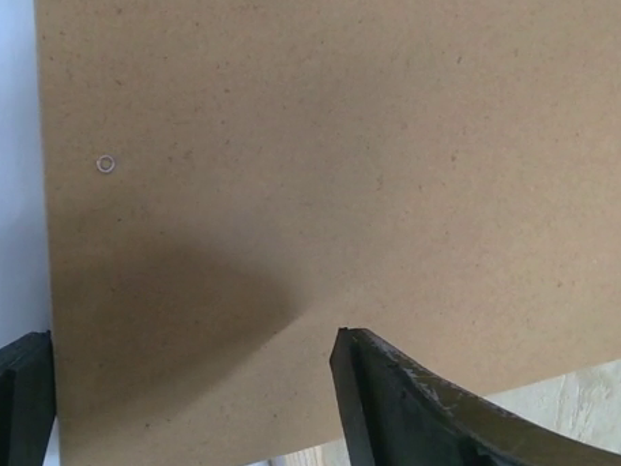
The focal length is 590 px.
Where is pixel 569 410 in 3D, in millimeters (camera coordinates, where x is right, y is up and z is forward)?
(114, -79, 275)

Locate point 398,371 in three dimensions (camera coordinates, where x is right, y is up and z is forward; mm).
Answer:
(16, -26, 115)

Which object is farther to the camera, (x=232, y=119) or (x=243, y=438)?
(x=243, y=438)

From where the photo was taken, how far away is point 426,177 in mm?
189

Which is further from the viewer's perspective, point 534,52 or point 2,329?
point 534,52

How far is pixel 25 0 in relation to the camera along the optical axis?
5.06 inches

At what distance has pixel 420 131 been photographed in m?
0.18

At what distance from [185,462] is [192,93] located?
10.6 centimetres

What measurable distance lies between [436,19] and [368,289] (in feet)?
0.27

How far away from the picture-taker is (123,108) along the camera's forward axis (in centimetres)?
13.5

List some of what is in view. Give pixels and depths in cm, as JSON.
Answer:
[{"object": "hardboard", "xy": [395, 115], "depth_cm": 17.6}]

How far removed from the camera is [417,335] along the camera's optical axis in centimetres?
20.5

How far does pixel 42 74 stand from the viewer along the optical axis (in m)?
0.12

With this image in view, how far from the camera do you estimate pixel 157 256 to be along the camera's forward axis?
0.15 m

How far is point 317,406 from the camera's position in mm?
190

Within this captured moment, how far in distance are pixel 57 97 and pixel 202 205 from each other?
4.5 cm

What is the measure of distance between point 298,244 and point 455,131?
6.2cm

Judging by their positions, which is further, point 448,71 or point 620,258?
point 620,258
